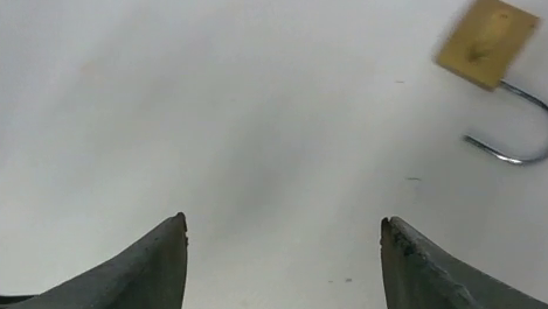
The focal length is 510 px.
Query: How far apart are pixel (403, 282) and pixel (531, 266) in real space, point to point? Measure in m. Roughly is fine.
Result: distance from pixel (403, 282) to pixel (531, 266) is roughly 0.27 meters
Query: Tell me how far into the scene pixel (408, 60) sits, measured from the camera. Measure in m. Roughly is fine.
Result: Looking through the camera, pixel (408, 60) is about 0.41 meters away.
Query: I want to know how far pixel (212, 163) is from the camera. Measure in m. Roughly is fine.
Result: From where the picture was taken, pixel (212, 163) is about 0.43 meters away.
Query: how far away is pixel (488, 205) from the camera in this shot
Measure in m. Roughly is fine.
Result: The picture puts pixel (488, 205) at a depth of 0.35 meters.
